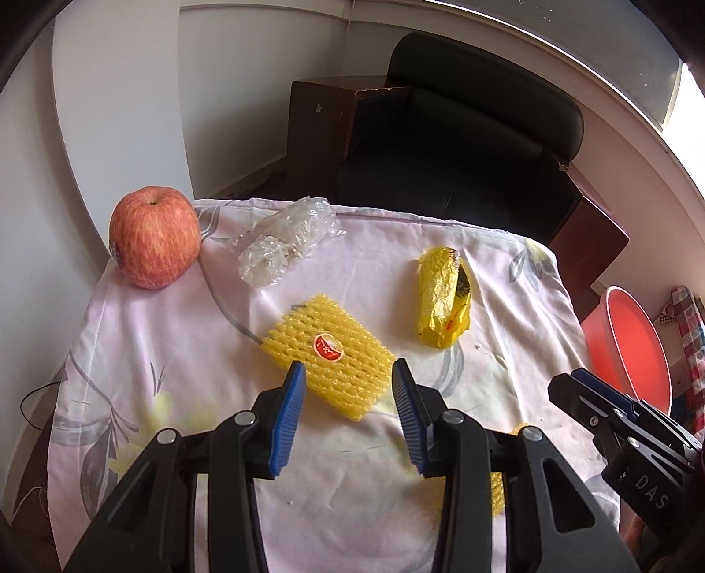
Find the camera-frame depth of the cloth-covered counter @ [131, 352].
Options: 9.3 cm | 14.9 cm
14.9 cm
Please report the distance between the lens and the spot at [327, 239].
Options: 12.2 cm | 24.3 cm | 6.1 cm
24.3 cm
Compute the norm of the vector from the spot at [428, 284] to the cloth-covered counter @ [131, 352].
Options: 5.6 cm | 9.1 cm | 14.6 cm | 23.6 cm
23.6 cm
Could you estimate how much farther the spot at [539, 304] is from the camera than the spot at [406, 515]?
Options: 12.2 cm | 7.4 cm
12.2 cm
